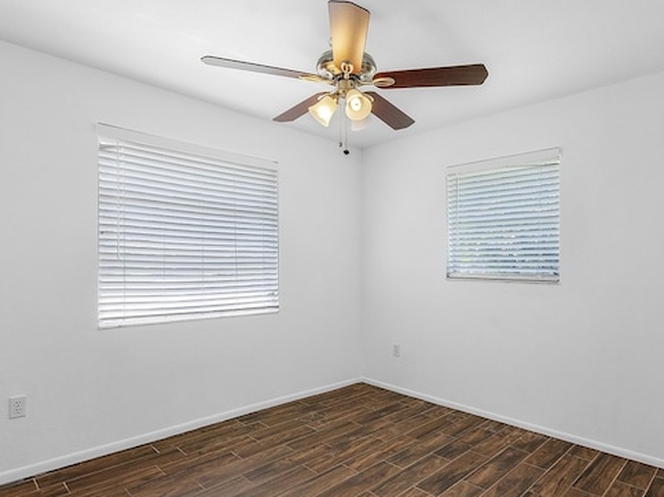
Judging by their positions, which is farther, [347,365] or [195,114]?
[347,365]

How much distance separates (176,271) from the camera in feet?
11.3

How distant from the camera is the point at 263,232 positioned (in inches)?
156

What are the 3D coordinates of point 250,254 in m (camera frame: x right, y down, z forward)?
(-0.70, 0.05, 3.88)

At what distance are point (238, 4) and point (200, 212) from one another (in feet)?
5.88

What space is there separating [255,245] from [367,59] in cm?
221

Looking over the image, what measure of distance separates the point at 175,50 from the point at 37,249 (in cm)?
148

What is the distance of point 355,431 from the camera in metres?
3.31

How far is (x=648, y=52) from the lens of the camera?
7.67 feet

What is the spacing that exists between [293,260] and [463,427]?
2.09m

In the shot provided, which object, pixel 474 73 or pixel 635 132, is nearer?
pixel 474 73

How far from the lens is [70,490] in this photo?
259 cm

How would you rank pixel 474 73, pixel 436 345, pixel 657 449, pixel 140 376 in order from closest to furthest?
pixel 474 73 < pixel 657 449 < pixel 140 376 < pixel 436 345

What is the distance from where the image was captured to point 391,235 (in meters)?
4.39

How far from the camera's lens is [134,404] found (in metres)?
3.17

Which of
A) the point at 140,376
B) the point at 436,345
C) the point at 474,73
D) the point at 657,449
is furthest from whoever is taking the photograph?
the point at 436,345

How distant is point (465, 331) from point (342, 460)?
1547mm

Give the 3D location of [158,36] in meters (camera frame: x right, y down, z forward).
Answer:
(-0.97, -1.20, 2.50)

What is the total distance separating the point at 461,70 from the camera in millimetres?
1939

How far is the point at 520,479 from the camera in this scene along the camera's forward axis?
8.17 ft

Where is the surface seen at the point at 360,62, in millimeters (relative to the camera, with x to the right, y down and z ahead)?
(140, -870, 1975)

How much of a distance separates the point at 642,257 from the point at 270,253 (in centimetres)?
295

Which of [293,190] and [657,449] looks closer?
[657,449]
